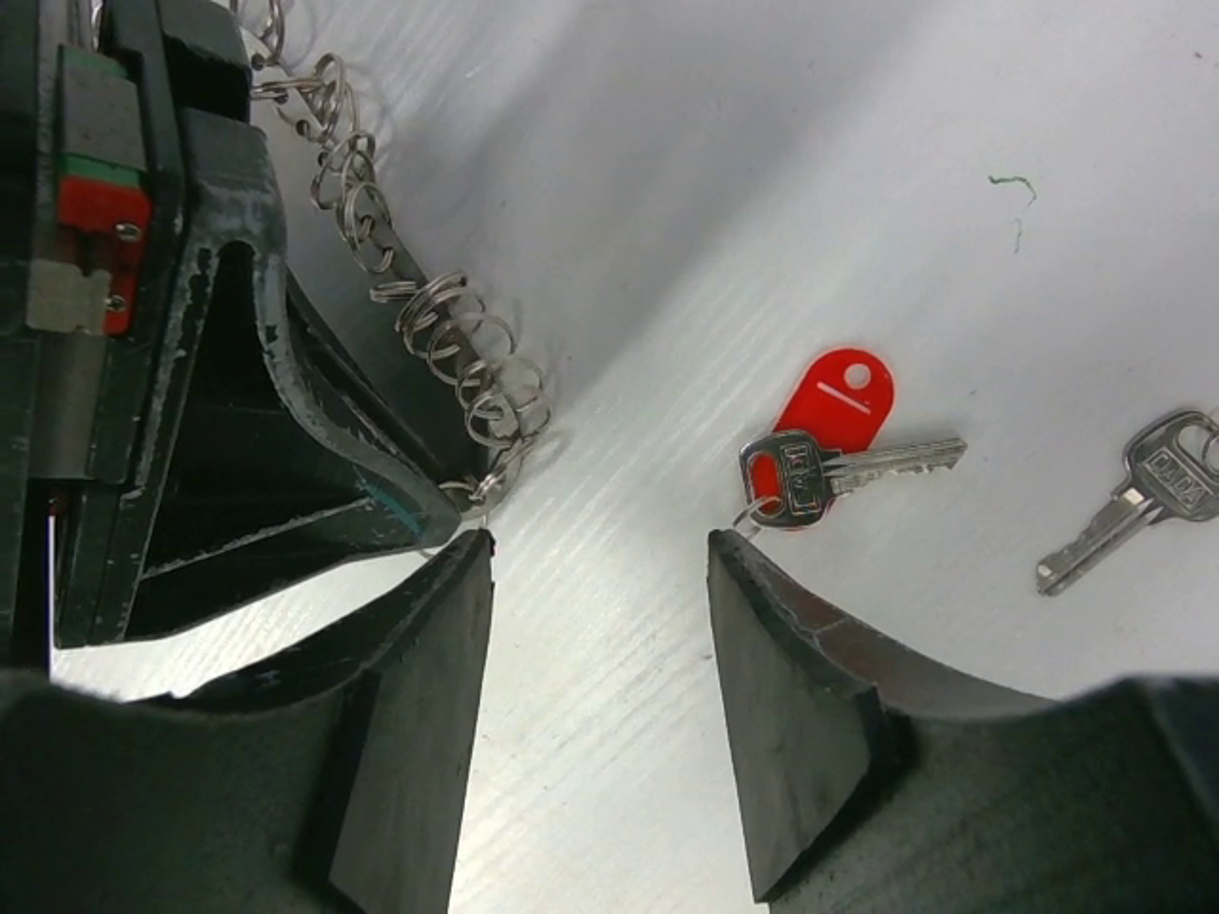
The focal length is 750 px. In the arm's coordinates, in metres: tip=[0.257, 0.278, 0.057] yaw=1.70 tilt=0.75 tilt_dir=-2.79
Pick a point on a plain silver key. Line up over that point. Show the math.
Plain silver key: at (1170, 480)
Going straight down, the gripper lands at: (637, 494)
Gap right in the image ≈ 0.124 m
Gap up in the image ≈ 0.008 m
Image right, in the arm's axes = (cos(yaw), sin(yaw)) = (cos(1.70), sin(1.70)) = (-0.129, 0.992)
Image up, in the arm's axes = (-sin(yaw), cos(yaw)) = (-0.992, -0.129)
Move = gap right × image right + gap up × image up = 0.124 × (-0.129, 0.992) + 0.008 × (-0.992, -0.129) = (-0.024, 0.122) m
New position = tip + move = (0.257, 0.278) + (-0.024, 0.122) = (0.233, 0.400) m
Distance to move = √((-0.024)² + 0.122²) = 0.124 m
Lined up before moving (within 0.02 m)? 0.124 ≥ 0.02, so no
